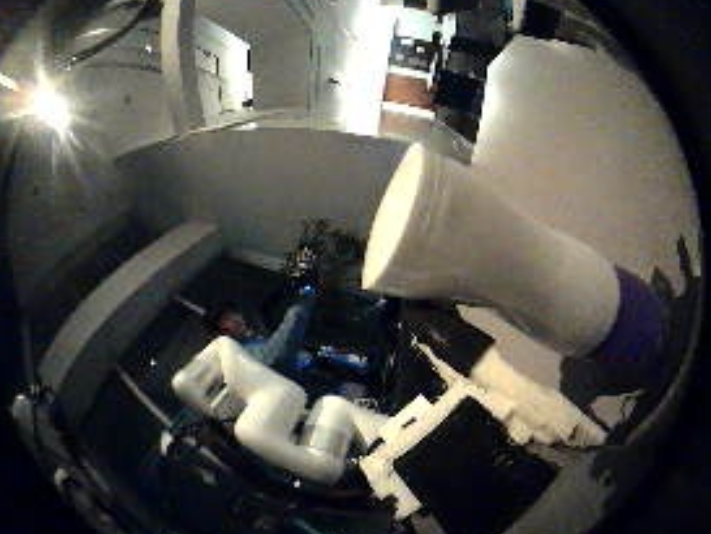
Question: camera distance: the surface at (243,194) less than the surface at (363,446)? Yes or no?
Answer: no

Question: Please tell me the depth of the surface at (196,170) as seen from the camera. Reply in plain English.
Answer: The range from the camera to the surface at (196,170) is 211 cm.

Question: depth of the surface at (201,230)
Reply in plain English.
Answer: The camera is separated from the surface at (201,230) by 260 cm.

Question: How far is the surface at (290,194) from me, looking through this camera? Reply in plain English.
Answer: The range from the camera to the surface at (290,194) is 210 cm.

Question: What is the Euclidean distance between the surface at (363,446) and the surface at (173,267)? Reply in plain English.
Answer: The direct distance between the surface at (363,446) and the surface at (173,267) works out to 309 cm.

Question: What's the as-the-crow-flies distance from the surface at (290,194) to the surface at (196,170)? Reply in plain English.
Answer: The surface at (290,194) and the surface at (196,170) are 161 cm apart.

